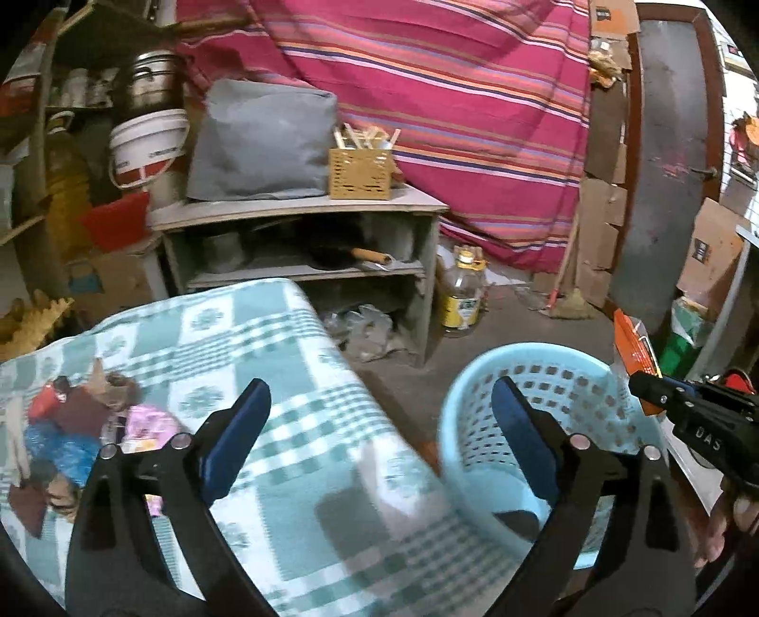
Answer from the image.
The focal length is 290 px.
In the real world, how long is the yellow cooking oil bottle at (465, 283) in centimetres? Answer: ~35.4 centimeters
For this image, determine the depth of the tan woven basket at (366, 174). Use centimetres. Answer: ~68.0 centimeters
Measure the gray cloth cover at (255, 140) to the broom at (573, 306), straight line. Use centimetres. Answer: ~154.8 centimeters
